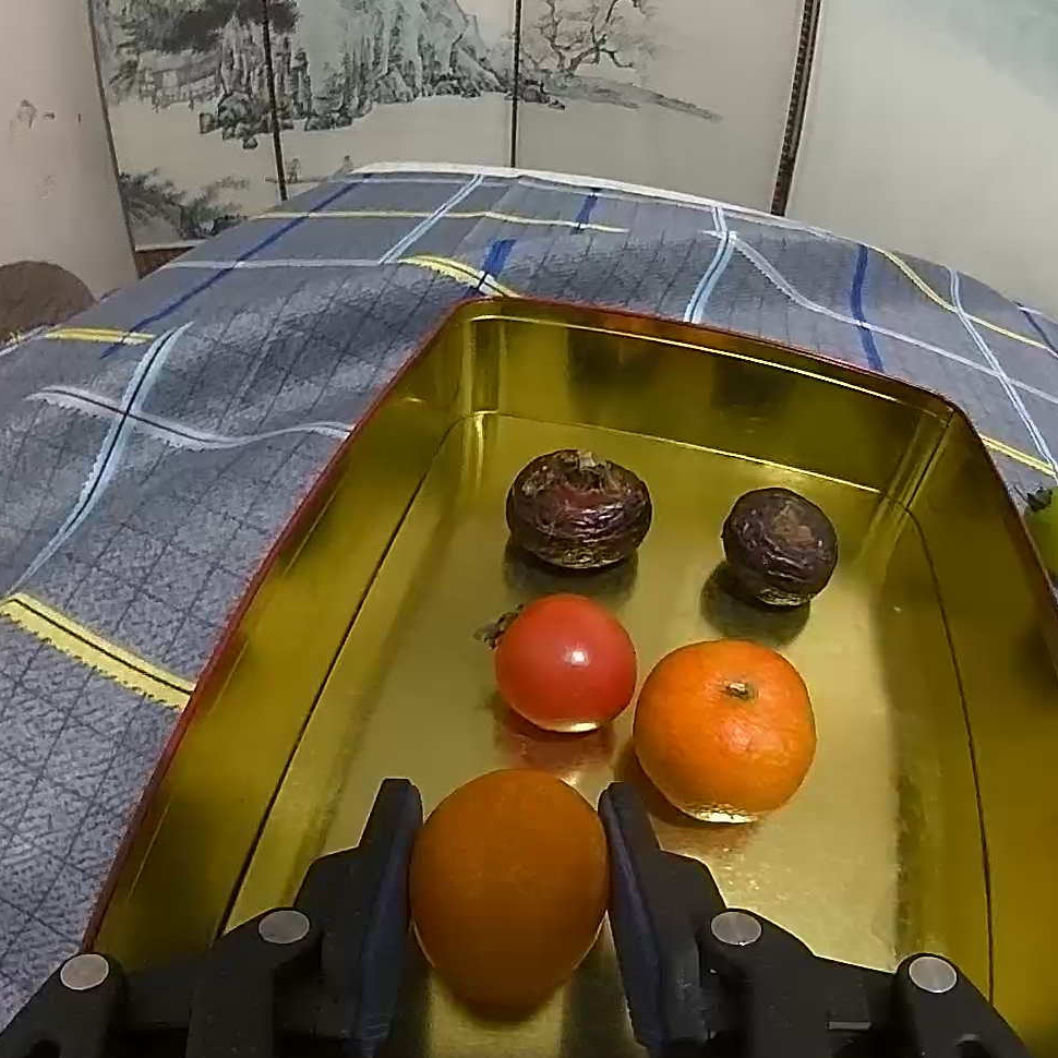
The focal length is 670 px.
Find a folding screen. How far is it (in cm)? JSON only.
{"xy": [394, 51], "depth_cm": 84.3}
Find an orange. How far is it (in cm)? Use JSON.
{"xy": [508, 886], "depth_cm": 9.0}
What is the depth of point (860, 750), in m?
0.16
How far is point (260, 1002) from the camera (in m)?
0.06
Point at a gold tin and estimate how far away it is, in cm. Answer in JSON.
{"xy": [1037, 717], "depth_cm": 12.3}
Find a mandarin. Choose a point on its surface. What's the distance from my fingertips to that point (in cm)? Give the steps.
Where the fingertips would meet: pixel (502, 798), depth ≈ 13.1 cm
Mandarin: pixel (723, 730), depth ≈ 12.4 cm
Forward = object depth - fingertip depth = 12.4 - 13.1 = -0.7 cm
Right of the fingertips ≈ 4.3 cm
Down from the fingertips ≈ -1.4 cm
Distance = sqrt(forward^2 + right^2 + down^2) = sqrt((-0.7)^2 + 4.3^2 + (-1.4)^2) = 4.6 cm
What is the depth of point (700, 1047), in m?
0.06
